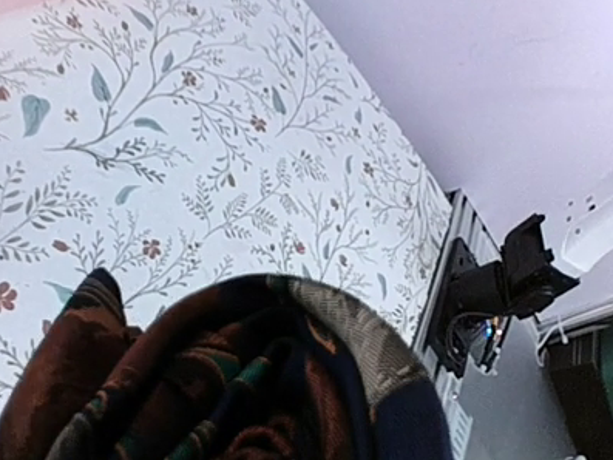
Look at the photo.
**Question:** Which has more distance from the camera: the spot at pixel (352, 175) or the spot at pixel (65, 118)?
**Answer:** spot at pixel (352, 175)

**Question:** Which has more distance from the camera: the spot at pixel (269, 246) or the spot at pixel (44, 192)?
**Answer:** spot at pixel (269, 246)

**Question:** Which has more distance from the camera: the spot at pixel (397, 440) or the spot at pixel (254, 363)?
**Answer:** spot at pixel (254, 363)

**Question:** Calculate the distance from the spot at pixel (397, 440) to the spot at pixel (65, 118). I need it in cm. Roughly is fine. Leave out the unit.
**Answer:** 31

**Question:** Please tell me the depth of the spot at pixel (224, 453) as seen from the camera. I need it in cm. Roughly is fine. Leave out the unit.
**Answer:** 8

**Question:** How much is the distance from the spot at pixel (44, 192) to the spot at pixel (224, 453), in cm? Roughly is fine. Leave out the unit.
**Answer:** 25

